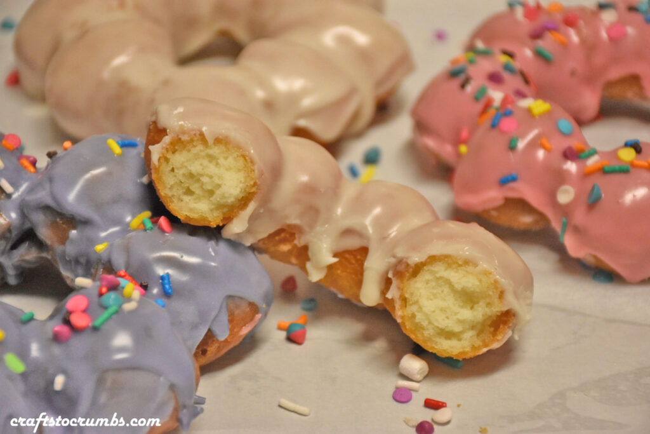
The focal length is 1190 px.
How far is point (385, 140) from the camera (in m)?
0.28
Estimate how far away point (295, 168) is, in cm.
21.8
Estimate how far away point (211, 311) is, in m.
0.21
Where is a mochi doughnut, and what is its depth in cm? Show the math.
Pixel: (337, 225)
Edge pixels: (150, 129), (524, 322)
Span in the image = sqrt((524 - 150)^2 + (322 - 129)^2) = 421 px
Physical span ≈ 7.5 cm
Distance from the camera = focal length * physical span / span in the image = 1190 * 7.5 / 421 = 21.2 cm
